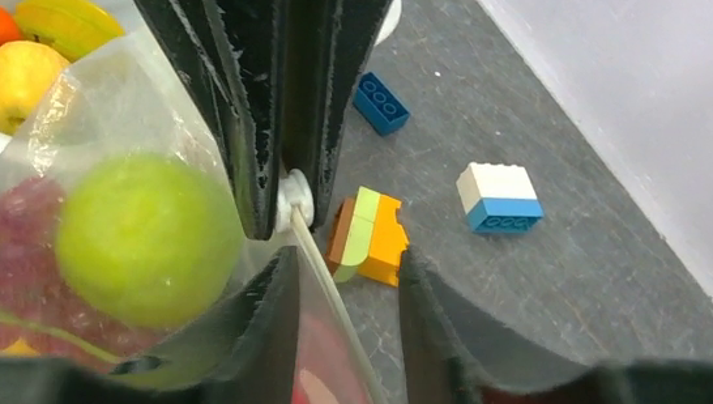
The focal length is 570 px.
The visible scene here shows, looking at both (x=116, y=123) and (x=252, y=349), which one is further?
(x=116, y=123)

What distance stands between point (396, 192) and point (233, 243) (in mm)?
346

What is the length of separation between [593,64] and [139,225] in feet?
2.088

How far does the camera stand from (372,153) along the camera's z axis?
54.7cm

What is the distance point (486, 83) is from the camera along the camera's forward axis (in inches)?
26.43

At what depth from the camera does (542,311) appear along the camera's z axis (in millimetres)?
510

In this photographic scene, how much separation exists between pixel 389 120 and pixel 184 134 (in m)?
0.382

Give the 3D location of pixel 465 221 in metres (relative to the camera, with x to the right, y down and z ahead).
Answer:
(0.104, 0.018, 0.539)

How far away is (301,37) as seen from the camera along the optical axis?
0.404ft

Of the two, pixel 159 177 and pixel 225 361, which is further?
pixel 159 177

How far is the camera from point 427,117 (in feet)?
1.979

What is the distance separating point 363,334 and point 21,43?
0.328 meters

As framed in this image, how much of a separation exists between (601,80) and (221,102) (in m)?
0.639

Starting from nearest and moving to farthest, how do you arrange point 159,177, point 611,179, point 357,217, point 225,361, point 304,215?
point 225,361, point 304,215, point 159,177, point 357,217, point 611,179

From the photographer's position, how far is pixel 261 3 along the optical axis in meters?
0.107

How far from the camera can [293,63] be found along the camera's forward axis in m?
0.128

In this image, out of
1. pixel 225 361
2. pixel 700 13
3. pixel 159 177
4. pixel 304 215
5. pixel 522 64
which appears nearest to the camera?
pixel 225 361

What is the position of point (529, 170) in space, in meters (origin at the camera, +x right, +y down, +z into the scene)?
(0.187, -0.034, 0.612)

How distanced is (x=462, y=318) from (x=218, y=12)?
0.233 ft

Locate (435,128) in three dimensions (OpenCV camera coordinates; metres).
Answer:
(0.083, -0.078, 0.597)

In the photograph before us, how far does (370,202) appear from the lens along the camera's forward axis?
1.549 feet

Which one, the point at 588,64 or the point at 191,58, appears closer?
the point at 191,58

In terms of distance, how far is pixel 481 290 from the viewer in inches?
19.74
